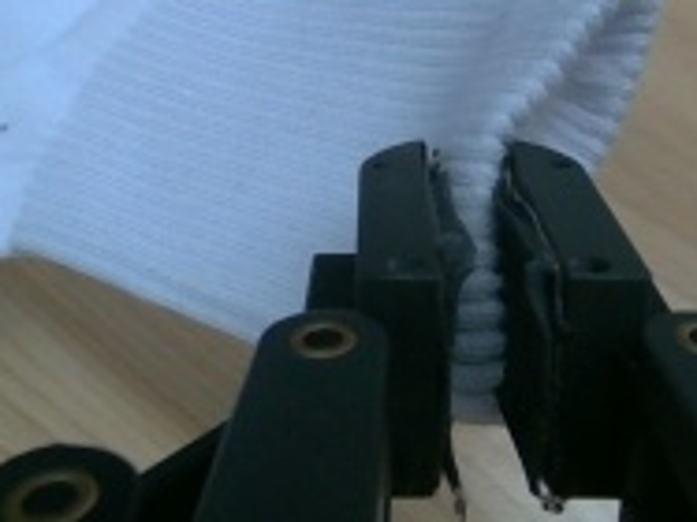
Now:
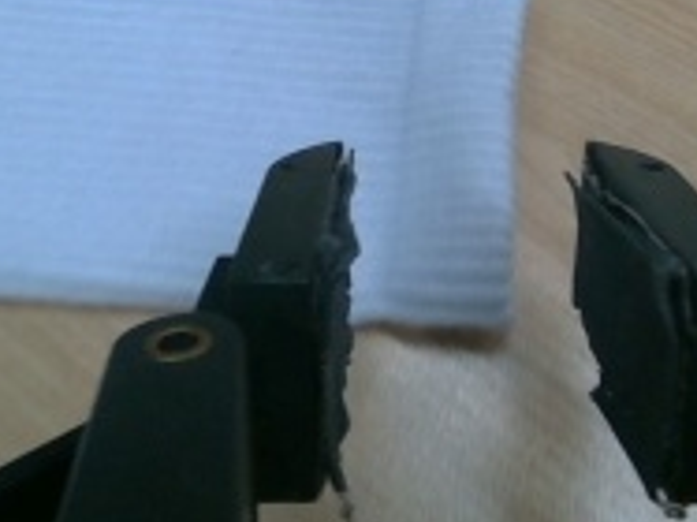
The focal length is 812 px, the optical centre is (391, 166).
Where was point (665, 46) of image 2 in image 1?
out of view
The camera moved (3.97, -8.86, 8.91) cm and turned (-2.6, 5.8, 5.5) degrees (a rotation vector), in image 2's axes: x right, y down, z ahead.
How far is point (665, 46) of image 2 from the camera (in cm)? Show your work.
Match in image 1: out of view, so can't triangulate
Estimated depth ≈ 15.2 cm
